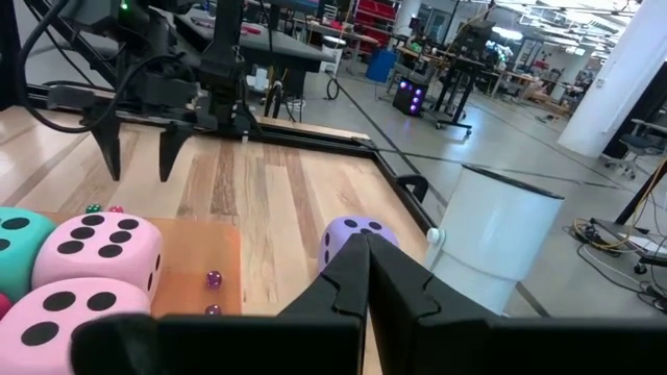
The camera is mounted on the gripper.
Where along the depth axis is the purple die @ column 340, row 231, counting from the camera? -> 0.399 meters
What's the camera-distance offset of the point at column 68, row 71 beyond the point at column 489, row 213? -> 0.431 meters
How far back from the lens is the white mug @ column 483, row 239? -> 0.341 meters
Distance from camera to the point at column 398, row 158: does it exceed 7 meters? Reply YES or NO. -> NO
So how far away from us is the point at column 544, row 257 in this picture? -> 2.341 meters
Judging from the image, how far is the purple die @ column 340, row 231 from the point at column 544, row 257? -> 2.466 meters
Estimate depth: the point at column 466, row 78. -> 4.911 meters
